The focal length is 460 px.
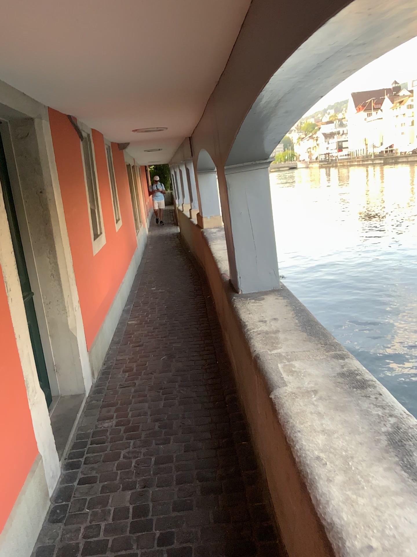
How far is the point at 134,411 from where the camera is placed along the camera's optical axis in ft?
9.84

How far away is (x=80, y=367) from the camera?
3.29 metres

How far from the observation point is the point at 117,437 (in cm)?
270

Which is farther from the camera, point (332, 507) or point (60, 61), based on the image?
point (60, 61)

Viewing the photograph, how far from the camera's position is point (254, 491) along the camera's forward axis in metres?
2.14

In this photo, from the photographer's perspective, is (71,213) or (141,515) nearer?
(141,515)

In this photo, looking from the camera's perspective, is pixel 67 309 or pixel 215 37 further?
pixel 67 309

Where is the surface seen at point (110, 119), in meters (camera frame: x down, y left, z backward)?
(-1.36, 0.85, -4.02)

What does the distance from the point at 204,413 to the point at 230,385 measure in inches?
16.2

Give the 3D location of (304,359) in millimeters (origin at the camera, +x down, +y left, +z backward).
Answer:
(357, -413, -2021)

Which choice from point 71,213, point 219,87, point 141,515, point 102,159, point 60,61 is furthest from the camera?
point 102,159

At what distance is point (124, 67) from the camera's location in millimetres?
2121

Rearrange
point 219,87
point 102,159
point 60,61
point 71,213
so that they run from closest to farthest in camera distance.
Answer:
point 60,61 → point 219,87 → point 71,213 → point 102,159

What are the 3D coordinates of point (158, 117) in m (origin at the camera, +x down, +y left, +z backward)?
(-1.35, 0.43, -3.93)

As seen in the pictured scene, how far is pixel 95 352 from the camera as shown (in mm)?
3994

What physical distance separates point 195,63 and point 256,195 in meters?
1.08

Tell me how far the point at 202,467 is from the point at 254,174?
1.79 m

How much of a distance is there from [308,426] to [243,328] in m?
1.09

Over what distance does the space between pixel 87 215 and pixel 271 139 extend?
6.44ft

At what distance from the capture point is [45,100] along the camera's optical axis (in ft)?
9.14

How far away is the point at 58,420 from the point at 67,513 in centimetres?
88

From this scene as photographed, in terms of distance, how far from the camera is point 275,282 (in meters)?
3.17

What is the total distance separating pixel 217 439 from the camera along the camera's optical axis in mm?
2594
